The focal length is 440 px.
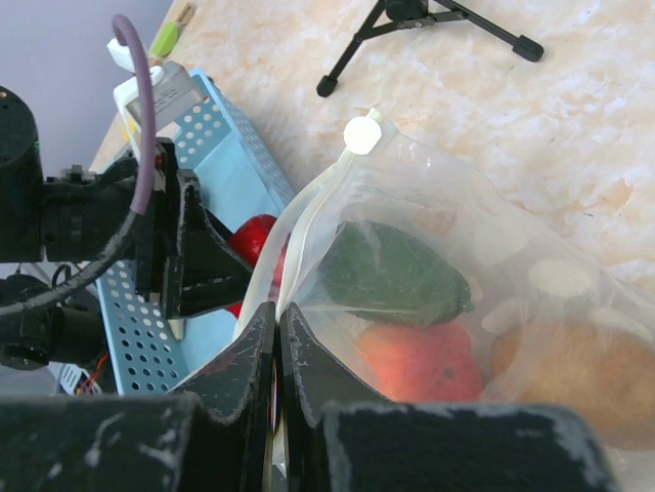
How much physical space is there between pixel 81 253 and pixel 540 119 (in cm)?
33.2

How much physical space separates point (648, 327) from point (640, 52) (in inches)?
7.30

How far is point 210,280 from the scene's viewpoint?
30.5cm

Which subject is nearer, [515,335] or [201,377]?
[201,377]

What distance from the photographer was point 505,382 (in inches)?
10.95

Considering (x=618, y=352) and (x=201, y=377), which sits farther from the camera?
(x=618, y=352)

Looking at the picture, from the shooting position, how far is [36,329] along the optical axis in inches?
16.49

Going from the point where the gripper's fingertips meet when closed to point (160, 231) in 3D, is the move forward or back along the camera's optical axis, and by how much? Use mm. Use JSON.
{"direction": "forward", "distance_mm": 126}

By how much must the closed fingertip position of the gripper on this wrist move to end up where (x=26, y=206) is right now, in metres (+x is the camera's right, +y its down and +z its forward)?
(-0.146, -0.043, 0.076)

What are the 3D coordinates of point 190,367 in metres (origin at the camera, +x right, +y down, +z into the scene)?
(-0.136, 0.121, 0.429)

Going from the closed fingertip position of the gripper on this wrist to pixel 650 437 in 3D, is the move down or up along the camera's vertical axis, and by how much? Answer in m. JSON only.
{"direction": "down", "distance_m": 0.082}

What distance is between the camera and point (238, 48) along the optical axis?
0.560m

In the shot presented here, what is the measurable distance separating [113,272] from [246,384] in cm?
41.8

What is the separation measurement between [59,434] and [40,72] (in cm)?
78.1

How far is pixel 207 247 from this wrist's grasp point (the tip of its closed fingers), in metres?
0.157

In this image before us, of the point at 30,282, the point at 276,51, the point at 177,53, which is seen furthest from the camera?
the point at 177,53

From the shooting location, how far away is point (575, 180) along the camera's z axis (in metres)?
0.311

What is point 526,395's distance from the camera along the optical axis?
27.5cm

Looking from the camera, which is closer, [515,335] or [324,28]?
[515,335]

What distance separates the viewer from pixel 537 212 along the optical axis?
31.7cm

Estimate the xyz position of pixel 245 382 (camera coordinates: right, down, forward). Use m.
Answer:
(-0.015, 0.025, 0.081)

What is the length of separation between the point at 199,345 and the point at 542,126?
354 mm

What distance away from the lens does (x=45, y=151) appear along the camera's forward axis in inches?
26.45

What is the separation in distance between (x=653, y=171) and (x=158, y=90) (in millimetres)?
307

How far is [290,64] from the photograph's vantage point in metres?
0.499

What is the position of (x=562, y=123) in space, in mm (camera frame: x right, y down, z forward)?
(166, -87, 327)

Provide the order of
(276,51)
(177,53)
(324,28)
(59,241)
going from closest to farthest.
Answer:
(59,241) → (324,28) → (276,51) → (177,53)
